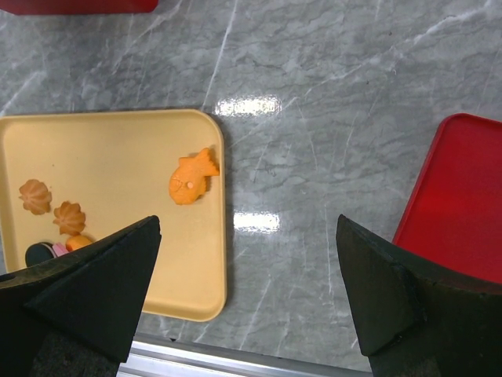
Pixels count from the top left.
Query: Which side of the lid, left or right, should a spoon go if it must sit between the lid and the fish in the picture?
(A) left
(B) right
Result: A
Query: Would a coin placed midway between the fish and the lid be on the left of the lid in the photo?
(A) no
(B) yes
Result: B
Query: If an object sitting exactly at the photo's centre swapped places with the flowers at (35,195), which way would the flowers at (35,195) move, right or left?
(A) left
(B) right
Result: B
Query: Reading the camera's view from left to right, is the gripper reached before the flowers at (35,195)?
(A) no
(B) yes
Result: A
